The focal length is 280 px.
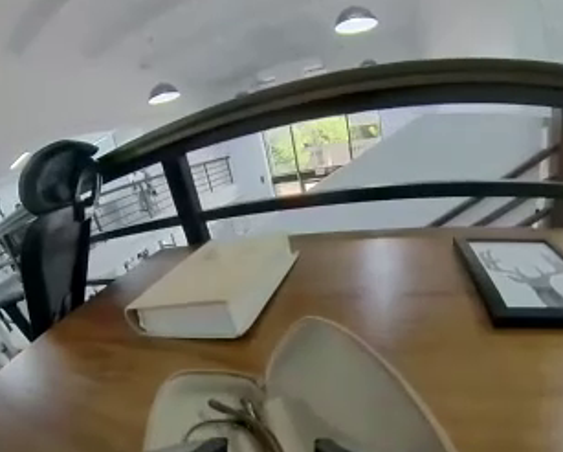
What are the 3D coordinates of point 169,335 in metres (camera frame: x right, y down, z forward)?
(-0.129, 0.120, 0.284)

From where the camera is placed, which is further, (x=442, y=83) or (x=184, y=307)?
(x=442, y=83)

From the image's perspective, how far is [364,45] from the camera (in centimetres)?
522.7

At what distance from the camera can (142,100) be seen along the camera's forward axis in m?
5.196

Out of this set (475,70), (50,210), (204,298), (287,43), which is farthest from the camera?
(287,43)

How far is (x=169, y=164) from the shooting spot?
2.218ft

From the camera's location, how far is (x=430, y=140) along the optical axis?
5.582 feet

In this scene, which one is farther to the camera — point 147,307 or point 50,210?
point 50,210

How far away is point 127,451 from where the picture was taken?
14.5 centimetres

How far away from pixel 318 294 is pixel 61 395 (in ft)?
1.042

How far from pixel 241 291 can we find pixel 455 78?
471 mm

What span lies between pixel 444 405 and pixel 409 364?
1.75 inches

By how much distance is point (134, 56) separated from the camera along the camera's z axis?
4478 mm

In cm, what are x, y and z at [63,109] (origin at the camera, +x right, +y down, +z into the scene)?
(-367.7, -221.1, 408.8)

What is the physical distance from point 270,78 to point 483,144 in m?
5.148

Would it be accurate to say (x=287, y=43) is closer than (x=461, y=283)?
No

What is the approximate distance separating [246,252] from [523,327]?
1.078 feet

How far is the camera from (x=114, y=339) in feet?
1.007

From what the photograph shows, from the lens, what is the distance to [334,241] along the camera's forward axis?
18.57 inches

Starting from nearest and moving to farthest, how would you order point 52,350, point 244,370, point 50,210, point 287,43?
point 244,370, point 52,350, point 50,210, point 287,43

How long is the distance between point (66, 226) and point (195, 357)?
49.6 centimetres

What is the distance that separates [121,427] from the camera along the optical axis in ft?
0.552

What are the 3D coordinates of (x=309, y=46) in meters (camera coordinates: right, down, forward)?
(0.529, -3.525, 5.241)
